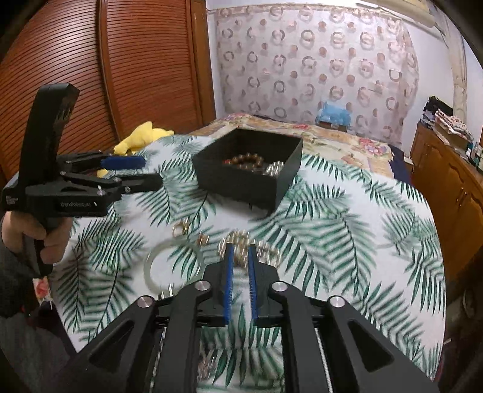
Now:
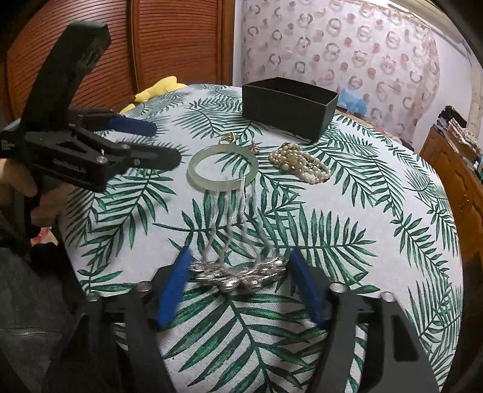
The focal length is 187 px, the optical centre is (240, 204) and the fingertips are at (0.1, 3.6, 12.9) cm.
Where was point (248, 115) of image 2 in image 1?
[204, 187]
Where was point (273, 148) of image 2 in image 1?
[222, 235]
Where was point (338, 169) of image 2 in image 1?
[293, 249]
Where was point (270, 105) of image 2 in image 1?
[221, 179]
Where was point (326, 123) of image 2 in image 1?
[288, 181]
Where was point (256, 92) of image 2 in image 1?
[206, 166]
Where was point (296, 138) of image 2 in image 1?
[251, 211]
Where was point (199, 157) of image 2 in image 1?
[154, 254]
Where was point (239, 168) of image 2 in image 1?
[188, 266]
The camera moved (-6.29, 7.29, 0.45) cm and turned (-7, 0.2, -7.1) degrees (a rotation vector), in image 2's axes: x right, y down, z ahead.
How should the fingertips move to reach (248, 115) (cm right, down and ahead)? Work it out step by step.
In image 1: (204, 187)
Lens distortion: too large to triangulate
Depth by eye ~ 26.9 cm
Right of the camera ~ 1.3 cm
Down from the camera ~ -13.9 cm
Offset = (right, down, depth) - fingertips = (1.3, -13.9, 26.9) - (0.1, 3.6, 12.9) = (1.2, -17.5, 14.0) cm
Between the fingers? no
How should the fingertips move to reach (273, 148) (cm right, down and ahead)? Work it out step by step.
In image 1: (222, 235)
Lens distortion: small
Without the rotation = (222, 235) rotated by (7, -0.2, 7.1) degrees = (219, 209)
Disparity in y = 209 - 148 = 61 px
Pixels from centre = 209 - 204 = 5 px
Depth = (focal length * move down - pixels from centre * move ahead) / disparity = (187 * 7.29 - 5 * 0.45) / 61 = (1363.23 - 2.25) / 61 = 1360.98 / 61 = 22.3 cm
Right of the camera ~ 4.0 cm
Down from the camera ~ -6.9 cm
Offset = (right, down, depth) - fingertips = (4.0, -6.9, 22.3) - (0.1, 3.6, 12.9) = (3.9, -10.5, 9.4) cm
Between the fingers? no
